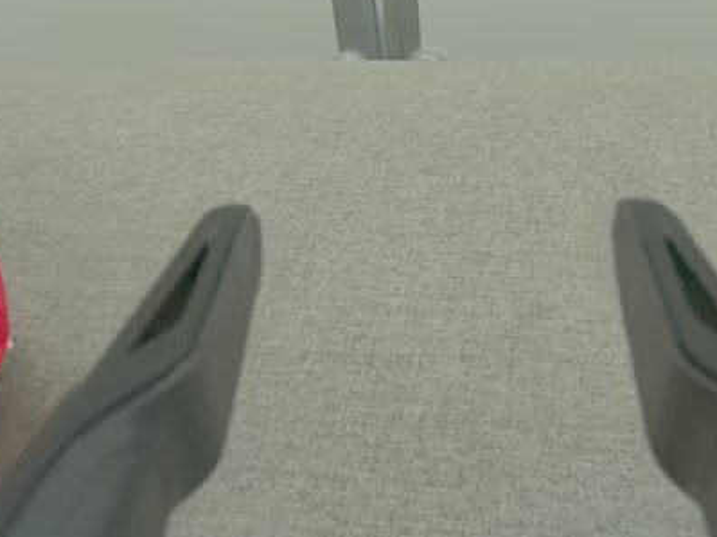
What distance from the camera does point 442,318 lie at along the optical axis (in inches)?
11.11

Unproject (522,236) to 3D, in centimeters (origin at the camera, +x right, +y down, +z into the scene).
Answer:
(5.8, -1.1, 31.2)

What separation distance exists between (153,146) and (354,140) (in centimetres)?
9.1

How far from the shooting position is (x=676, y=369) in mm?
84

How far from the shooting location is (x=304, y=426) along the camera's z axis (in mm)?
255

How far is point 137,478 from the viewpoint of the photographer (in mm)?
80

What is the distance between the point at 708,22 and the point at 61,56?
0.595 metres

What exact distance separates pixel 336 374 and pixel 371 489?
41 mm

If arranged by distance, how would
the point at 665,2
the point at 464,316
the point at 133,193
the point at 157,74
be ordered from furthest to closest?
1. the point at 665,2
2. the point at 157,74
3. the point at 133,193
4. the point at 464,316

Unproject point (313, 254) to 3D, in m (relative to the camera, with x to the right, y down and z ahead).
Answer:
(-0.015, -0.005, 0.315)

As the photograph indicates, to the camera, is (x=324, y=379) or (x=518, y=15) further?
(x=518, y=15)

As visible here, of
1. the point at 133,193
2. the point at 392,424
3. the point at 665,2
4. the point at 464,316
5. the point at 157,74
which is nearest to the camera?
the point at 392,424

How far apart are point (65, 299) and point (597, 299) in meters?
0.177

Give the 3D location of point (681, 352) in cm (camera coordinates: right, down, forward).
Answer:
(3.1, 0.8, 8.4)

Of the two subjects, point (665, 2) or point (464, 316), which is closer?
point (464, 316)

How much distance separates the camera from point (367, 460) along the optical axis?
244mm

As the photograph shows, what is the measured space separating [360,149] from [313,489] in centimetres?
17.3

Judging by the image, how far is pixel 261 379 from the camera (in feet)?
0.889

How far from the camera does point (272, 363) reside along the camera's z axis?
0.275 m

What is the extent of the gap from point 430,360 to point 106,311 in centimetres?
11.1

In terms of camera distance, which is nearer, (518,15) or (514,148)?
(514,148)

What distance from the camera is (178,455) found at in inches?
3.47

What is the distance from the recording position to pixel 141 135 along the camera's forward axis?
407 millimetres
